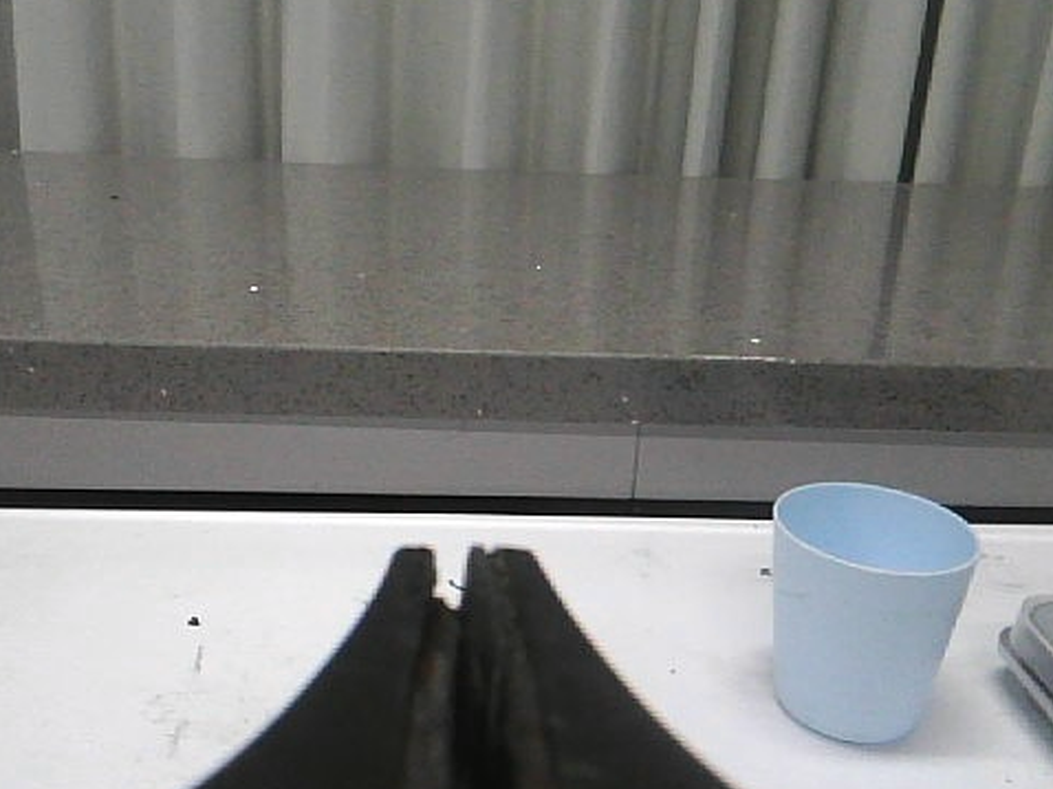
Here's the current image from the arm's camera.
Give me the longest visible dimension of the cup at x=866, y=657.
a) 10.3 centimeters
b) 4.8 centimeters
a) 10.3 centimeters
